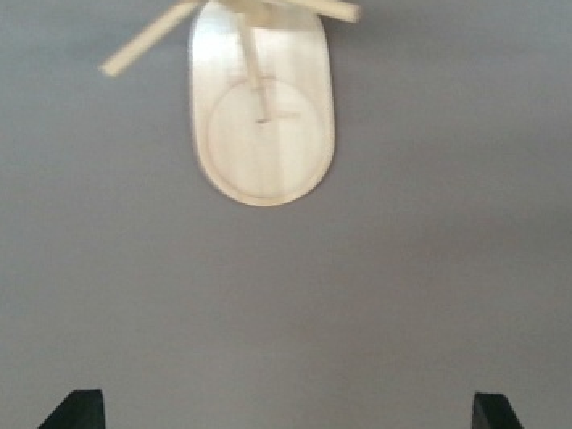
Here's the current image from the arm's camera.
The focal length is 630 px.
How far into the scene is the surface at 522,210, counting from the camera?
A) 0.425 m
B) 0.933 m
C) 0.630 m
C)
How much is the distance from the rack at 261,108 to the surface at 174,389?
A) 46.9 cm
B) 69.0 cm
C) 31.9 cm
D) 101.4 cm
C)
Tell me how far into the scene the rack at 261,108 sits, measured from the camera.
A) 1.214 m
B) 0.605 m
B)
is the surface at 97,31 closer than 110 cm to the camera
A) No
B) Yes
B)
